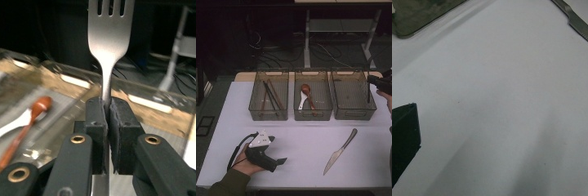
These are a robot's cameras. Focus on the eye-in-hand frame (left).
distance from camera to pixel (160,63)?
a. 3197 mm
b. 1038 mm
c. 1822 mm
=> c
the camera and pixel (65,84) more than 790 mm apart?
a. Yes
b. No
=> b
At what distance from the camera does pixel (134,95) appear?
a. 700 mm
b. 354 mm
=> b
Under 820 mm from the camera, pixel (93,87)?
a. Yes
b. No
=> a
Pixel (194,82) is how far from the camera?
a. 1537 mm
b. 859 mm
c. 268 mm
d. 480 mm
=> a
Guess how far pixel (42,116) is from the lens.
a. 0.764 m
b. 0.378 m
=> b
